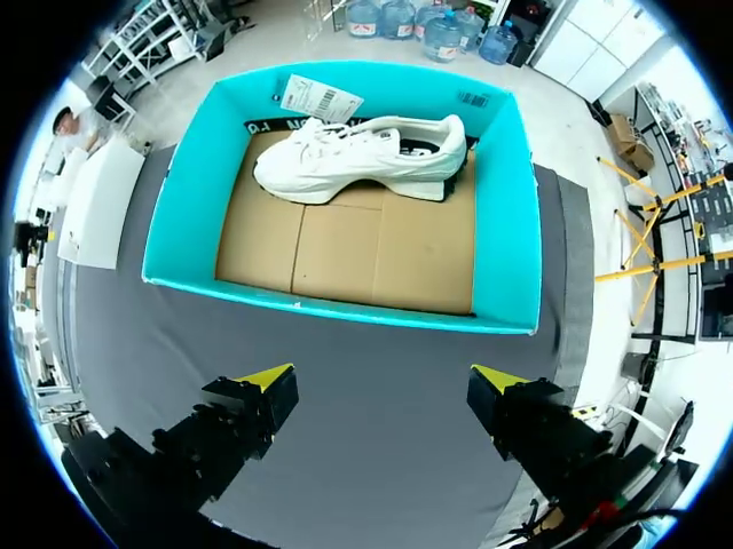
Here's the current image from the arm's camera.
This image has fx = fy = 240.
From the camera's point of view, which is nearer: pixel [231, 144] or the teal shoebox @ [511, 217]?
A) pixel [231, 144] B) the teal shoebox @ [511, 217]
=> B) the teal shoebox @ [511, 217]
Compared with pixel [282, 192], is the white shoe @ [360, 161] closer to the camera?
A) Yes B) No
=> A) Yes
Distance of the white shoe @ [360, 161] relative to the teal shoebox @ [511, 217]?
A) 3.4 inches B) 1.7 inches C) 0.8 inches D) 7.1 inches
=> D) 7.1 inches
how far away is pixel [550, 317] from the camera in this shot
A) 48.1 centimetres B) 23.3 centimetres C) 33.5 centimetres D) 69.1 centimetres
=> C) 33.5 centimetres
